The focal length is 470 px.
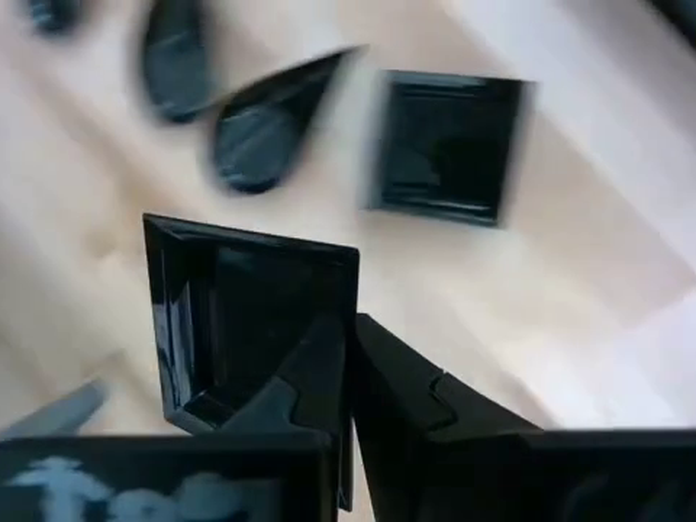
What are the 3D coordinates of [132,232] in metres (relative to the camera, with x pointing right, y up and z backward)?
(-0.128, 0.017, -0.269)

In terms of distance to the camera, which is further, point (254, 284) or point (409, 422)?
point (254, 284)

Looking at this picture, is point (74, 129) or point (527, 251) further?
point (74, 129)

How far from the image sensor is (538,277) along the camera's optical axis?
226 millimetres

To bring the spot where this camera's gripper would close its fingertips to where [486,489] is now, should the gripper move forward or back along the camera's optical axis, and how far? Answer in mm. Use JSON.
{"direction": "back", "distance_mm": 63}

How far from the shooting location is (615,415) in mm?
230

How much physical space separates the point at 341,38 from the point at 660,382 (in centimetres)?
21.6

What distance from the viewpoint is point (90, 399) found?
11.73 inches

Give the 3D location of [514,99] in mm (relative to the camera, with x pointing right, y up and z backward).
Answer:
(68, 67, -200)

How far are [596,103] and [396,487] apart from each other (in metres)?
0.19

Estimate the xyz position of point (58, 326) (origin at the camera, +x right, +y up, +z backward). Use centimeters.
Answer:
(-19.1, -4.4, -29.5)

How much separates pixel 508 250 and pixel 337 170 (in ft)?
0.30

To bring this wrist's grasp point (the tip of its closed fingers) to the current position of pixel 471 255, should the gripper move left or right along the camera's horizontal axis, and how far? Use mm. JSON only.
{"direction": "right", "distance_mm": 57}

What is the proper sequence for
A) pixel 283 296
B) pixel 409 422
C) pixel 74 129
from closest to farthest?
pixel 409 422, pixel 283 296, pixel 74 129

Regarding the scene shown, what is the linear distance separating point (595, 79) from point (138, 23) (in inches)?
8.95

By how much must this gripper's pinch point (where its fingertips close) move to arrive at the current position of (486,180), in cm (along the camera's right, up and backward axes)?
(5.9, 5.3, -10.1)

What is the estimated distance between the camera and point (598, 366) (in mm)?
228

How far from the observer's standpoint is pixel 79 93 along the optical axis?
26.0 cm

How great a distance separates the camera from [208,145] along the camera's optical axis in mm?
248

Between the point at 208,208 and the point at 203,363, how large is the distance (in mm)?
136

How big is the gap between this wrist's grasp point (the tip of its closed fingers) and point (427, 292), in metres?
0.13

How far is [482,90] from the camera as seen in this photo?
20.4 centimetres

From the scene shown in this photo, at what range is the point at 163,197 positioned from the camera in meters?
0.26

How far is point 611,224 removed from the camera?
0.21 meters

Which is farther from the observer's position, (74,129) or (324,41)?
(74,129)

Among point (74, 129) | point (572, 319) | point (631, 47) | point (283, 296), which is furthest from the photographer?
point (74, 129)

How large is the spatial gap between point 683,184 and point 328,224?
0.507 ft
